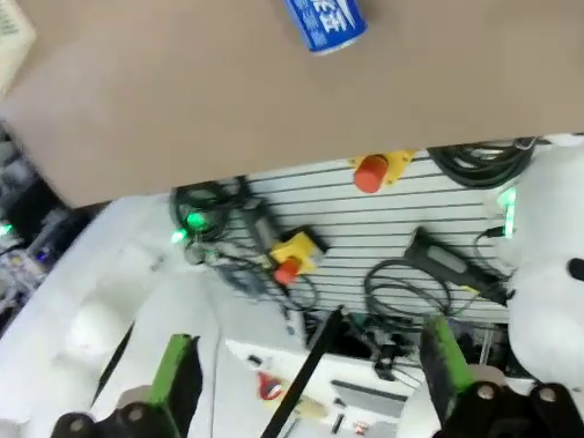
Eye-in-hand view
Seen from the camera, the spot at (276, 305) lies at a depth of 1.18 metres.
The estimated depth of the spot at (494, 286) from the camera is 0.64 metres.
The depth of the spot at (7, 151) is 1.56 metres.
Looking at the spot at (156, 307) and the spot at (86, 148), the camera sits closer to the spot at (86, 148).
